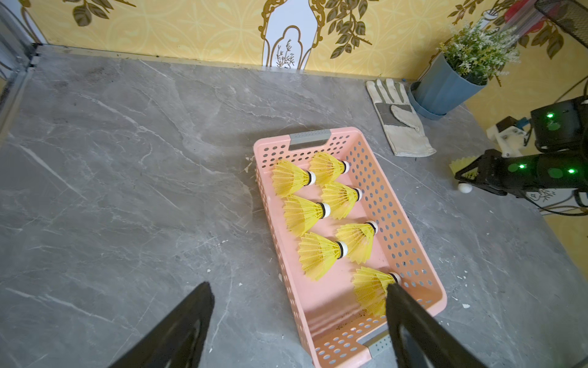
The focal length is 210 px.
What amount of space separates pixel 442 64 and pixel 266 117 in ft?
1.54

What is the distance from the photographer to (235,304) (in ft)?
0.95

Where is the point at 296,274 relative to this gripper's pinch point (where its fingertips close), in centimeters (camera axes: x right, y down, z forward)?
(0.2, 9.4, 23.4)

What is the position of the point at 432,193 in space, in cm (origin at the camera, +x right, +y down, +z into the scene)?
(32.1, 3.5, 48.0)

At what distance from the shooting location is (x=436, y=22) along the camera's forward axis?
562 mm

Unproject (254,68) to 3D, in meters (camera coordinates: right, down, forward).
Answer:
(-0.105, -0.260, 0.519)

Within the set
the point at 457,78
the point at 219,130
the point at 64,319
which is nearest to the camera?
the point at 64,319

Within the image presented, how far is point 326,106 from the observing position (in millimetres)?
520

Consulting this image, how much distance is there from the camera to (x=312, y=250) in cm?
32.3

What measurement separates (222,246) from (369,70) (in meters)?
0.63

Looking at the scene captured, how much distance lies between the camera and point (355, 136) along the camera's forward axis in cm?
39.6

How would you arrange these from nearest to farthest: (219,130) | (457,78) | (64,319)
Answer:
(64,319) < (219,130) < (457,78)

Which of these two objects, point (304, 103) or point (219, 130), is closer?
point (219, 130)

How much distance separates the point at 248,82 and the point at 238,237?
0.34 meters

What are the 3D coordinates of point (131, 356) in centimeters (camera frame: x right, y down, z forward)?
(-4.8, 4.8, 6.0)

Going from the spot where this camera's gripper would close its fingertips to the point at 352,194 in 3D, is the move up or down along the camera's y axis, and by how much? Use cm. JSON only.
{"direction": "up", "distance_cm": 2.3}

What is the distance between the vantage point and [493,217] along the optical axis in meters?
0.50

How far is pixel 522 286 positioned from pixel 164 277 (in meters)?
0.68

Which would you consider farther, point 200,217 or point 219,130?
point 219,130

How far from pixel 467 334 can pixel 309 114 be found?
1.629 ft

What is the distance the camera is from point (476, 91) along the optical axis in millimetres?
525

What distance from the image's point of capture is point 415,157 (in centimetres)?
52.0

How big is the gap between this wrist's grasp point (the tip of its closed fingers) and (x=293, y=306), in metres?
0.23

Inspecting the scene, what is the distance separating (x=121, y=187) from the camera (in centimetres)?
31.8

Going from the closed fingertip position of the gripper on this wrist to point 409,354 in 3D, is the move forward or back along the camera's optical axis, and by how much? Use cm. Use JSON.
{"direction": "back", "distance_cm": 1.9}

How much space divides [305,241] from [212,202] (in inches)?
6.53
